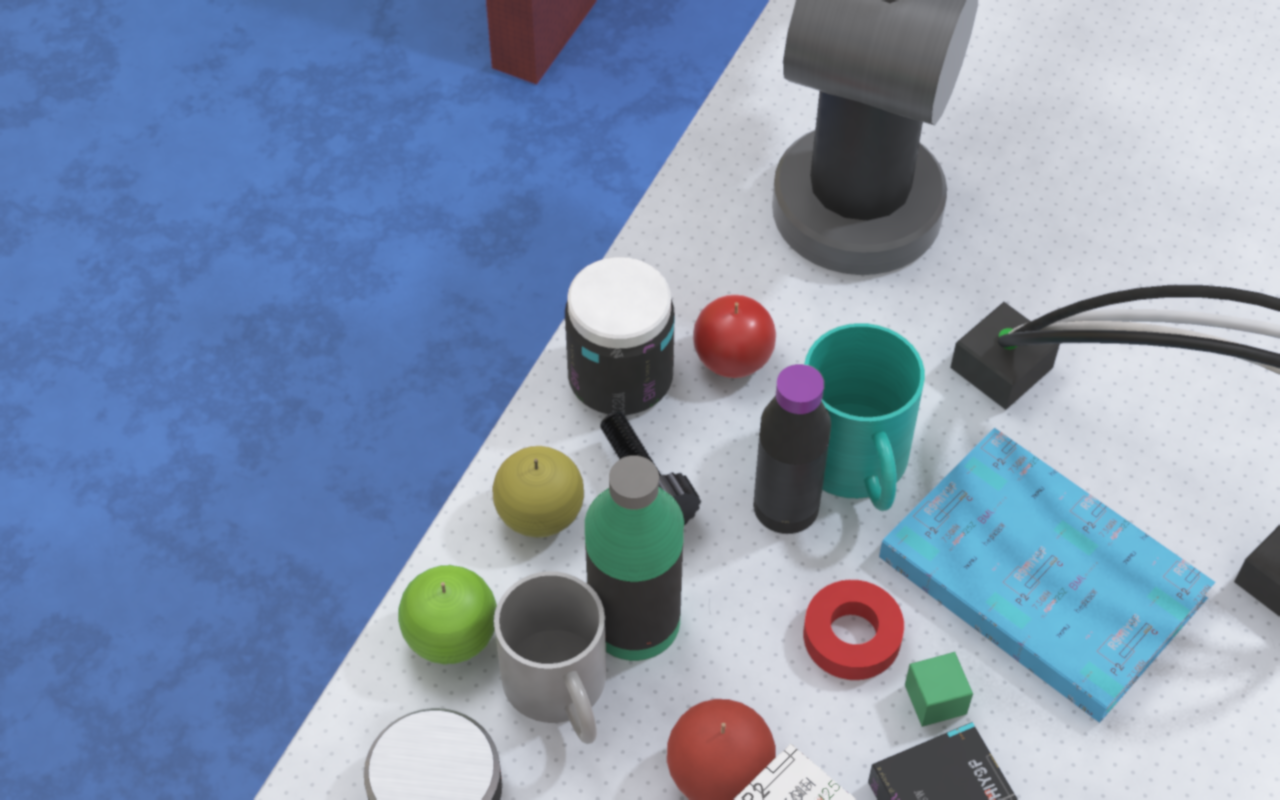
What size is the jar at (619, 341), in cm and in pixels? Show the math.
Physical size ≈ 11.0 cm
Endpoints: (619, 258), (619, 411)
Size in the image = 411 - 258 = 153 px
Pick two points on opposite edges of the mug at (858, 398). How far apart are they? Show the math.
Physical size ≈ 12.2 cm
Endpoints: (839, 496), (873, 324)
Size in the image = √((873 - 839)² + (496 - 324)²) = 175 px
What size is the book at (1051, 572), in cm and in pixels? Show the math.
Physical size ≈ 18.5 cm
Endpoints: (936, 486), (1158, 653)
Size in the image = √((1158 - 936)² + (653 - 486)²) = 278 px
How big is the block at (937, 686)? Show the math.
Physical size ≈ 4.1 cm
Endpoints: (930, 658), (947, 719)
Size in the image = √((947 - 930)² + (719 - 658)²) = 63 px
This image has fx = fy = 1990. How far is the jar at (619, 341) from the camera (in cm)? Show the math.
Distance = focal length × physical size / size in the image = 1990 × 11.0 / 153 = 143.1 cm
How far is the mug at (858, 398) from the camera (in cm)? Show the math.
Distance = focal length × physical size / size in the image = 1990 × 12.2 / 175 = 138.7 cm
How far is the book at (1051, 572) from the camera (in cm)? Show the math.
Distance = focal length × physical size / size in the image = 1990 × 18.5 / 278 = 132.4 cm
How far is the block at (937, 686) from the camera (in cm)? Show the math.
Distance = focal length × physical size / size in the image = 1990 × 4.1 / 63 = 129.5 cm
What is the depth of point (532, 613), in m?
1.301
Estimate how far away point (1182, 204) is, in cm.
154.4
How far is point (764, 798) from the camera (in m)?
1.191
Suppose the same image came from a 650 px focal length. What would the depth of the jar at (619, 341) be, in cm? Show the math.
Distance = focal length × physical size / size in the image = 650 × 11.0 / 153 = 46.7 cm
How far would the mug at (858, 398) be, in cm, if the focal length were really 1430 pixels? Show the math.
Distance = focal length × physical size / size in the image = 1430 × 12.2 / 175 = 99.7 cm
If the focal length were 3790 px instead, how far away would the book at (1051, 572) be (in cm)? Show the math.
Distance = focal length × physical size / size in the image = 3790 × 18.5 / 278 = 252.2 cm
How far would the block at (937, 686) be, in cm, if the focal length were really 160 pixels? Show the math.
Distance = focal length × physical size / size in the image = 160 × 4.1 / 63 = 10.4 cm
